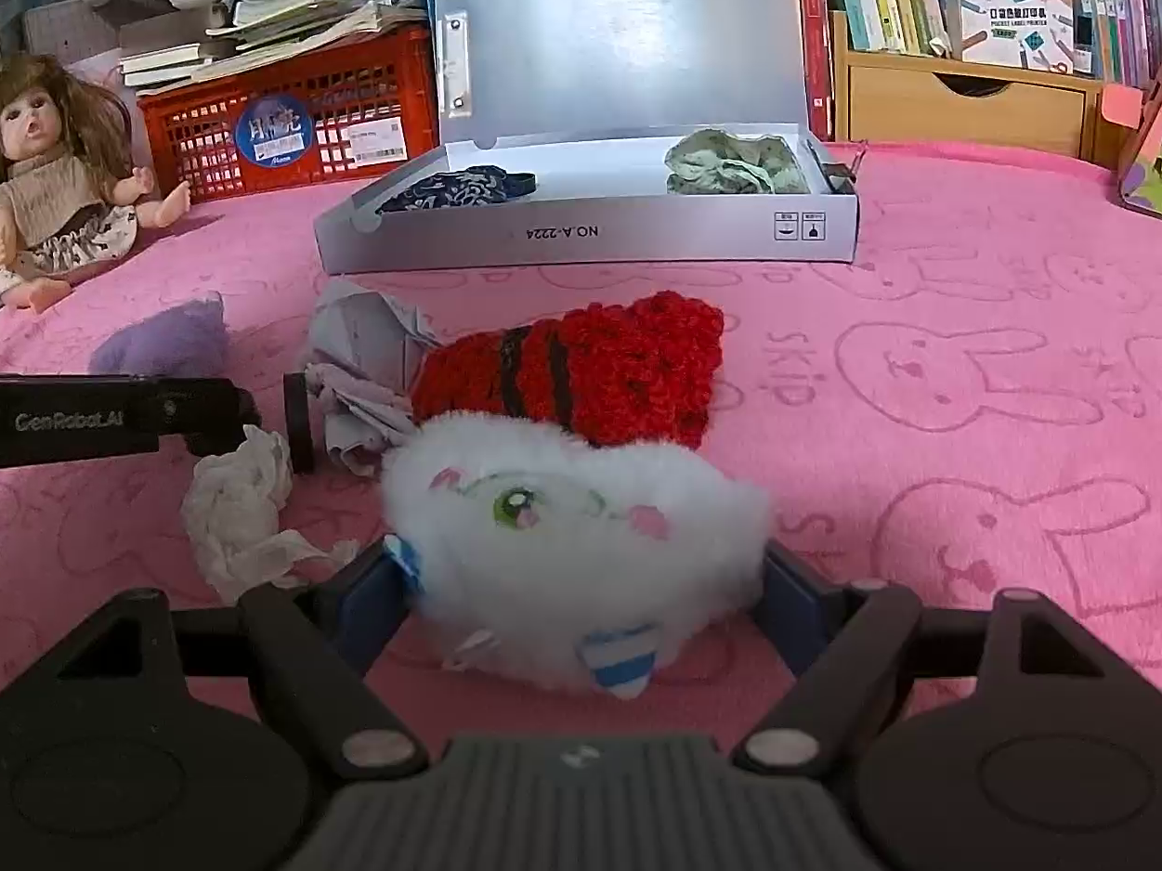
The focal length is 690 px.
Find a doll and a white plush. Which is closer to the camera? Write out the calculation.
Doll: at (45, 204), depth ≈ 46.0 cm
White plush: at (555, 561), depth ≈ 11.7 cm
Comparison: 11.7 < 46.0
Closer: white plush
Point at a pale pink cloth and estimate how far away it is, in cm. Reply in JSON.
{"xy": [1051, 389], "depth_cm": 22.0}
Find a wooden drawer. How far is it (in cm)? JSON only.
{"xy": [892, 104], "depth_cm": 52.6}
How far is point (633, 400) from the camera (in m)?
0.18
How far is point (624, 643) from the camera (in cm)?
11.4
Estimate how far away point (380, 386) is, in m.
0.23
